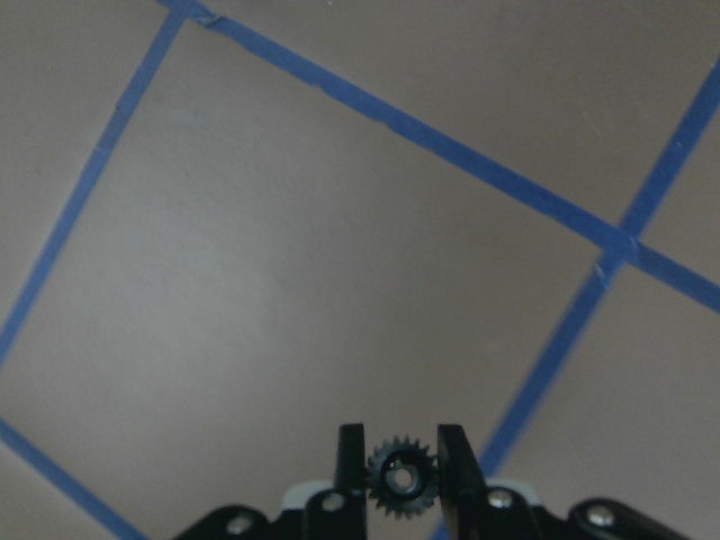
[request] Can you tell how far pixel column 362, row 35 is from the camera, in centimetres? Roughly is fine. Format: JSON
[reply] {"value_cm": 25}
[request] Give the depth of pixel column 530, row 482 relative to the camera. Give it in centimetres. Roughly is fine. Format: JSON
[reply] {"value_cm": 23}
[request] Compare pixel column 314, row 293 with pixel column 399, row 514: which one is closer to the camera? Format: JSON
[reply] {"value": "pixel column 399, row 514"}
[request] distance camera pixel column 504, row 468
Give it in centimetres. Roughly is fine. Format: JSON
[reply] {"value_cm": 23}
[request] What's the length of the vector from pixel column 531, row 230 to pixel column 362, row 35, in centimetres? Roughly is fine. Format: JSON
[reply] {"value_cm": 12}
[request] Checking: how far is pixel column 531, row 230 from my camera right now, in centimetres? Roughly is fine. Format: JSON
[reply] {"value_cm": 23}
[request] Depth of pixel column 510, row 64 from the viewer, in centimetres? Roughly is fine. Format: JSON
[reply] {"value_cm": 23}
